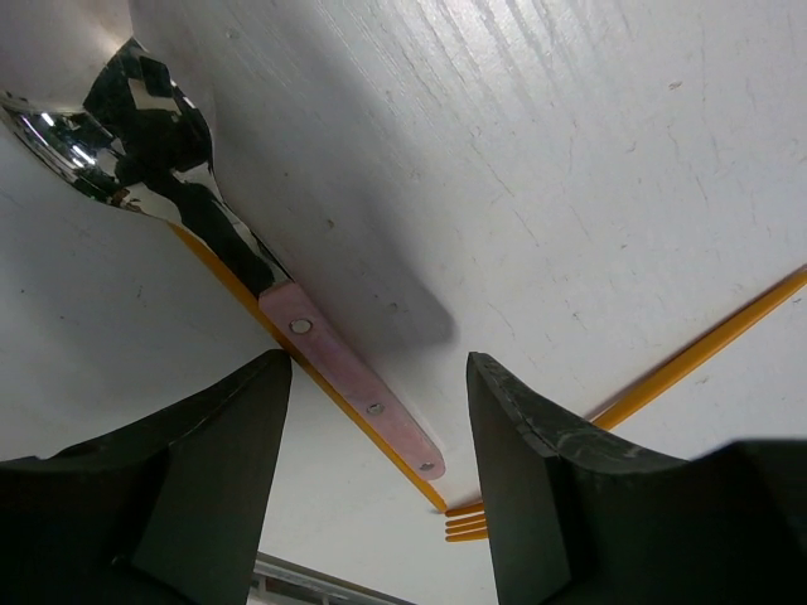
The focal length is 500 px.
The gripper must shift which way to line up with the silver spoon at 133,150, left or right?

Left

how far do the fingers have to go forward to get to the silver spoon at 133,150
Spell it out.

One centimetre

